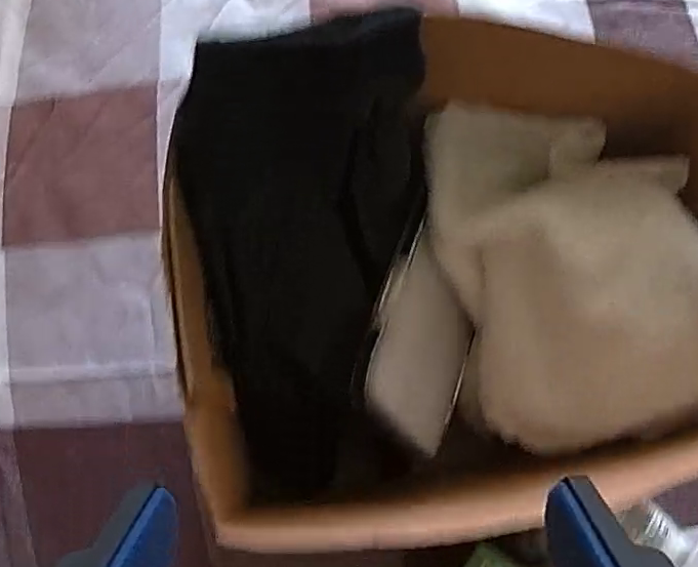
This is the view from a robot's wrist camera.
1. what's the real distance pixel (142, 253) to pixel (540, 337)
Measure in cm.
~23.3 cm
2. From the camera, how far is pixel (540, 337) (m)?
~0.260 m
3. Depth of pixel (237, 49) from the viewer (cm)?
~18.7 cm
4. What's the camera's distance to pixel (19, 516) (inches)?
~12.6 in
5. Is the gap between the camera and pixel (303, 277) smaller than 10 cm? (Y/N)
N
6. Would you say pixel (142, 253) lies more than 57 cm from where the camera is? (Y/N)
N
